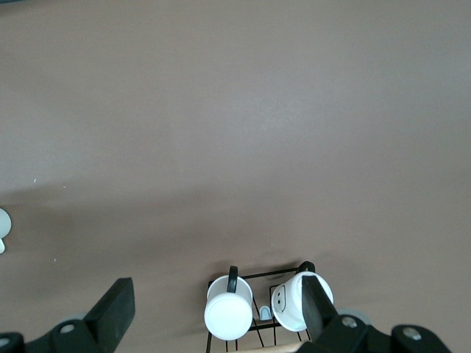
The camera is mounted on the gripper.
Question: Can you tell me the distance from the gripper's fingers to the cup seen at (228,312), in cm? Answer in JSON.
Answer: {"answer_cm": 39.8}

